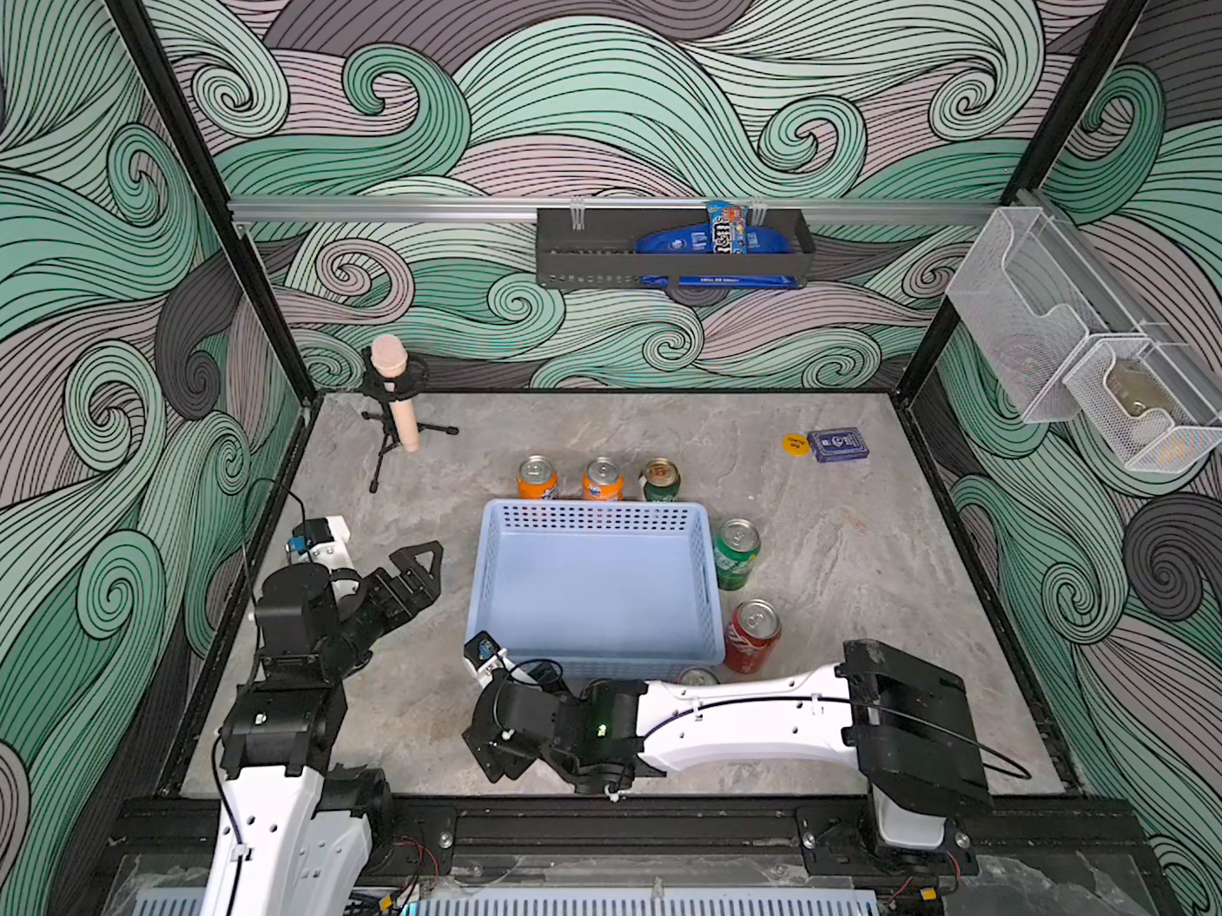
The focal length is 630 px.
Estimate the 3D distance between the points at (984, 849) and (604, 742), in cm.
54.8
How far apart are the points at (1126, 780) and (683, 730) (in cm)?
67.6
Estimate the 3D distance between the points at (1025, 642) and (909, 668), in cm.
66.5
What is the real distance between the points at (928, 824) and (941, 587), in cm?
48.5
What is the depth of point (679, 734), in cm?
51.1
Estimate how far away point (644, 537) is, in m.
1.00
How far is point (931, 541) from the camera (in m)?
1.02
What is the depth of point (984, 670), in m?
0.89
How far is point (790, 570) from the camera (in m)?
0.99
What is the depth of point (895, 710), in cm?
49.3
